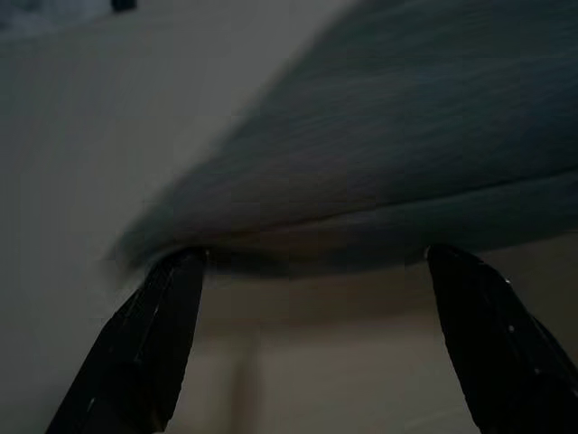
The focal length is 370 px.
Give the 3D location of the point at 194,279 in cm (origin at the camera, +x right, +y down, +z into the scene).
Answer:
(-2.1, 1.4, 8.1)

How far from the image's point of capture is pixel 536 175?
89 millimetres

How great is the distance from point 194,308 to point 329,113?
0.067 meters

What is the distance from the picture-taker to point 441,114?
0.098m

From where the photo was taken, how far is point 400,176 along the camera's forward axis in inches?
3.71

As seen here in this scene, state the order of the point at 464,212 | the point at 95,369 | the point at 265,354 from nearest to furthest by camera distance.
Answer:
the point at 95,369 < the point at 464,212 < the point at 265,354

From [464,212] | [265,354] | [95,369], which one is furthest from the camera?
[265,354]

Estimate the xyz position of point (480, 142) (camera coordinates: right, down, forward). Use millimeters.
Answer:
(49, -19, 95)

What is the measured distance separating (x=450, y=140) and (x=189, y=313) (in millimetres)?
79

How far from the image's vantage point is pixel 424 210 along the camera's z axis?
9.1 cm

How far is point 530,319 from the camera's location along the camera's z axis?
73 mm

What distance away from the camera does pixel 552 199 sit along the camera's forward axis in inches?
3.53

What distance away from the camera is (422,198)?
9.2 cm

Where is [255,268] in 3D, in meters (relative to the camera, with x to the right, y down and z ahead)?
(-0.010, 0.014, 0.104)

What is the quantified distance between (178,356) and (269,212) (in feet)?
0.139

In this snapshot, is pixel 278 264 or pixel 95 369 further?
pixel 278 264

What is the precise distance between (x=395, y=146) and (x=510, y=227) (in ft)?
0.118

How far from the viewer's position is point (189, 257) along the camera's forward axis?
0.251ft

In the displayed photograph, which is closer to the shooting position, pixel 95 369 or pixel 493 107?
pixel 95 369

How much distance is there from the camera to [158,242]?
0.095 metres

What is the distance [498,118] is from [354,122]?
1.50 inches

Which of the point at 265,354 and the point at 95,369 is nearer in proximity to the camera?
the point at 95,369

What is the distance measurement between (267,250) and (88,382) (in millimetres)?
52
